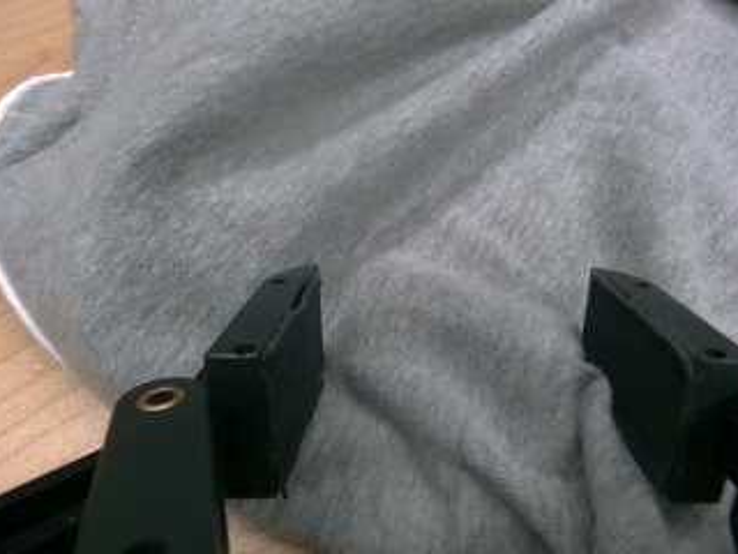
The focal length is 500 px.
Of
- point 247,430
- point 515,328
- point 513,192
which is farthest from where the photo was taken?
point 513,192

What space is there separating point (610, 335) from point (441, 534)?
4.3 cm

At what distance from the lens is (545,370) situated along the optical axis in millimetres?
88

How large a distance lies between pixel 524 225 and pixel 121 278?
0.082 meters

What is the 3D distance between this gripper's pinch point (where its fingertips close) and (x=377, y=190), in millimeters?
31

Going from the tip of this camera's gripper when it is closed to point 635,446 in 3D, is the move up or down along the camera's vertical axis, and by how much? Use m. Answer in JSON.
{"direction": "down", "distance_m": 0.020}

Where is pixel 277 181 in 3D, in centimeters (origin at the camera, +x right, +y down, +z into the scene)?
(-2.0, -2.1, 11.1)

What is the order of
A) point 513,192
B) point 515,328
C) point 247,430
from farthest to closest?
1. point 513,192
2. point 515,328
3. point 247,430

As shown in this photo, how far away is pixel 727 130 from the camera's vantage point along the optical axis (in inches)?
5.28

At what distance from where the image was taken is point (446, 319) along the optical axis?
9.5cm

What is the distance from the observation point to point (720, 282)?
98mm

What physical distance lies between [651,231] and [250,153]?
0.090m

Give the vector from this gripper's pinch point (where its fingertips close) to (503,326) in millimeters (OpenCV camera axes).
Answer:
(8, 2, -19)

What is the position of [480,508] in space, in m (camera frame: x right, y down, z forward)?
(0.018, 0.037, 0.079)

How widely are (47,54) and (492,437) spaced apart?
0.612 feet

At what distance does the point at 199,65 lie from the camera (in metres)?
0.103

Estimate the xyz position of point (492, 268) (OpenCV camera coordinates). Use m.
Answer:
(0.026, -0.002, 0.102)

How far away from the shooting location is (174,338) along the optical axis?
0.306 feet

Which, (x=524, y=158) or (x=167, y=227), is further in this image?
(x=524, y=158)

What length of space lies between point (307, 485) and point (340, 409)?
0.014 m

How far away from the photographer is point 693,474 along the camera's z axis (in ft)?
0.217

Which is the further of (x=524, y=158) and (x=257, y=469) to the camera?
(x=524, y=158)

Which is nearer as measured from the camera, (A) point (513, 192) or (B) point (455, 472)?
(B) point (455, 472)

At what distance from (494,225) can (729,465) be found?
6.3 centimetres

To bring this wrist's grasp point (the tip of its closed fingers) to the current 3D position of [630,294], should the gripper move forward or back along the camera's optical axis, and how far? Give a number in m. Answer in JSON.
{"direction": "back", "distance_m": 0.032}

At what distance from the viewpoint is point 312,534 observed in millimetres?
80

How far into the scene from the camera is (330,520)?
80 millimetres
